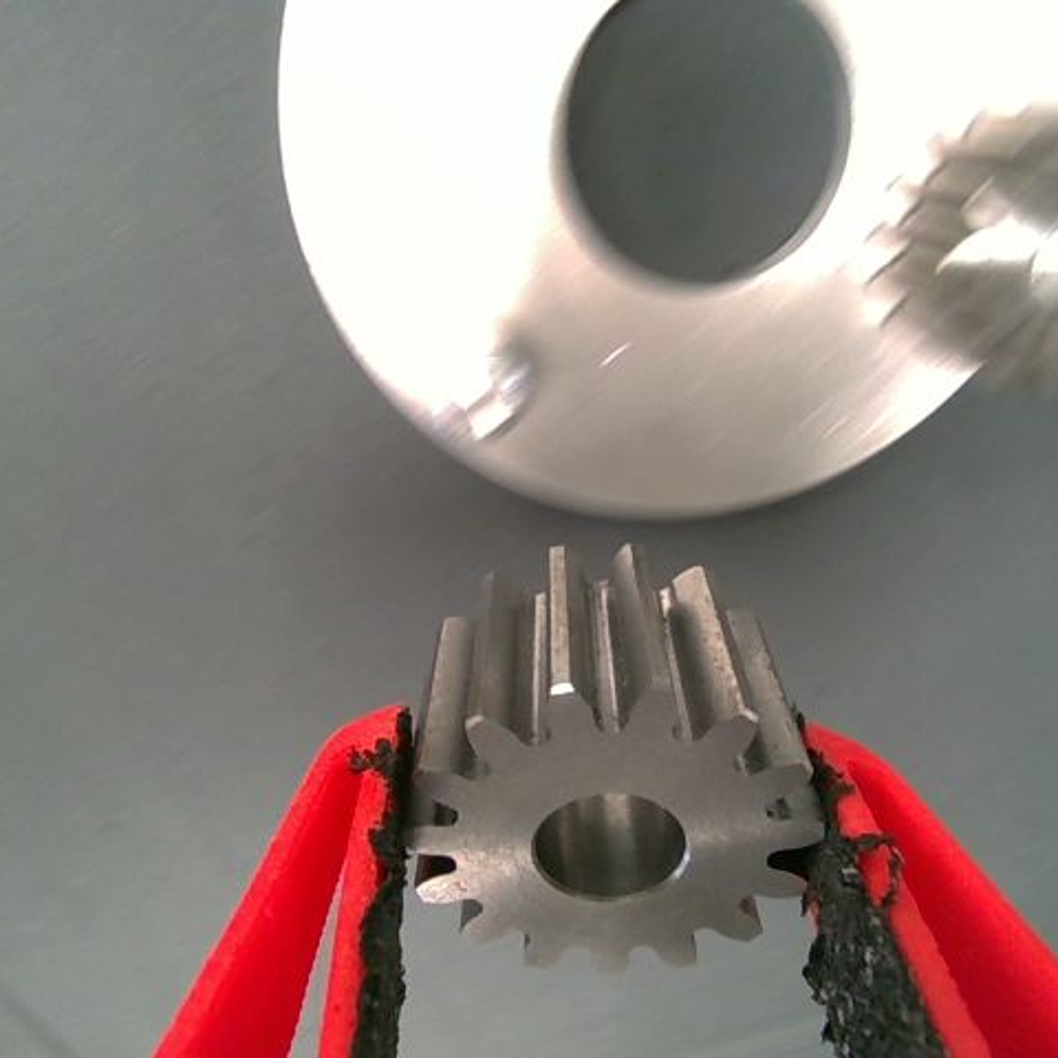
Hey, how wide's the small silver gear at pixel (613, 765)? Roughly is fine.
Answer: Roughly 4 cm.
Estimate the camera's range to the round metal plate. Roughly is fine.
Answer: Roughly 16 cm.
